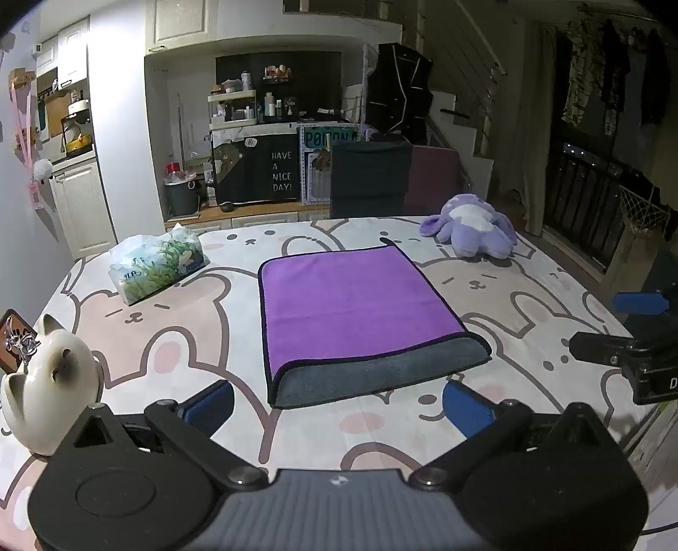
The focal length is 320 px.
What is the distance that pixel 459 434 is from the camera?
1.064ft

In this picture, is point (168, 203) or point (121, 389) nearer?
point (121, 389)

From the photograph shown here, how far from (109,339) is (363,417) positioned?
412mm

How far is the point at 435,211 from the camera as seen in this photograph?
2169 mm

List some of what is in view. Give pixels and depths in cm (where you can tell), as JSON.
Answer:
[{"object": "dark chair", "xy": [371, 178], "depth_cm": 132.3}, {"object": "tissue pack", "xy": [157, 263], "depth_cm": 49.1}, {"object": "purple plush toy", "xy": [470, 227], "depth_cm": 62.8}, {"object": "white cat figurine", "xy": [51, 386]}, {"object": "purple towel", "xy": [356, 301], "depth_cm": 50.6}, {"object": "bunny-print cloth", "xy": [530, 305], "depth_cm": 52.0}]

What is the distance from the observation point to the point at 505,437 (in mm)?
72

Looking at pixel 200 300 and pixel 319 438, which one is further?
pixel 200 300

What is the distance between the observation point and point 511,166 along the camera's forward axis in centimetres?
265.0

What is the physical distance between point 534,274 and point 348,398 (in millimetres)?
532

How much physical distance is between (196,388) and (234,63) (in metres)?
2.440

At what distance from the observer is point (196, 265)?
0.568 m

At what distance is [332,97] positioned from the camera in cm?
209.4

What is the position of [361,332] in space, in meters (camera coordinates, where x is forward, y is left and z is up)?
(0.451, -0.033, -0.034)

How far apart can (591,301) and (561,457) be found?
0.705 m

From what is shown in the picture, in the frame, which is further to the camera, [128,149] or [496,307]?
[128,149]

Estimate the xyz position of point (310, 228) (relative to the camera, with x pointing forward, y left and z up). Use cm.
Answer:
(72.7, 6.3, 18.9)

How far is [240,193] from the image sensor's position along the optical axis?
210.8cm

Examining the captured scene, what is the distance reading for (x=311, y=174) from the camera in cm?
208.1
